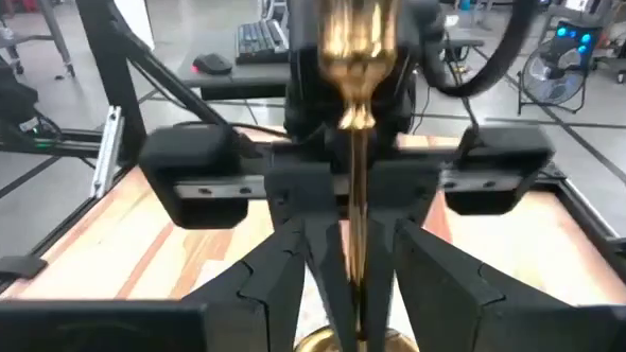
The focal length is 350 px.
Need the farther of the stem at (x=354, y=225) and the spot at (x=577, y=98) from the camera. The spot at (x=577, y=98)
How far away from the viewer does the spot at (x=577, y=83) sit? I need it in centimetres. About 305.5 cm
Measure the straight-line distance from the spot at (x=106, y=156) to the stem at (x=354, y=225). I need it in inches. About 21.8 in
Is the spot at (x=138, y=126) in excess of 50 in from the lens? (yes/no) No
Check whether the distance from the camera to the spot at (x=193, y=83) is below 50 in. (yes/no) Yes
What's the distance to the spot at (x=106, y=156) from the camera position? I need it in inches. About 22.0 in
